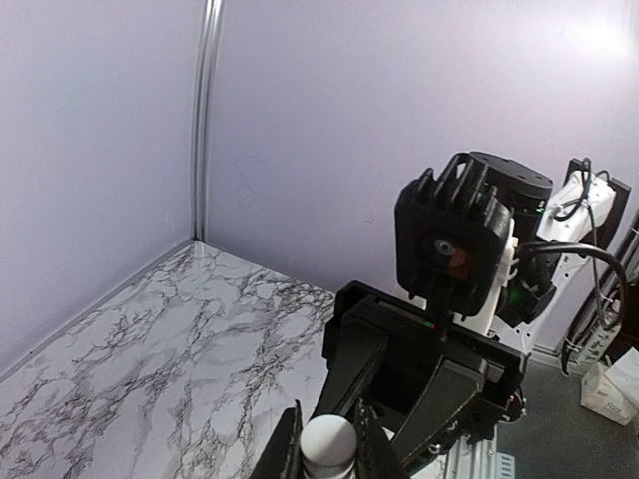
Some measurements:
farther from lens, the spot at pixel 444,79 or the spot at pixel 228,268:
The spot at pixel 228,268.
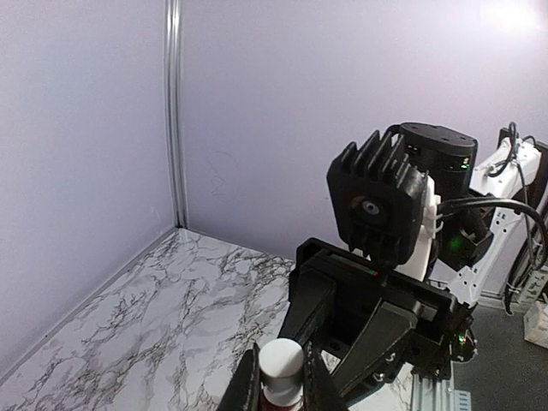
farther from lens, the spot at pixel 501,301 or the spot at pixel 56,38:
The spot at pixel 501,301.
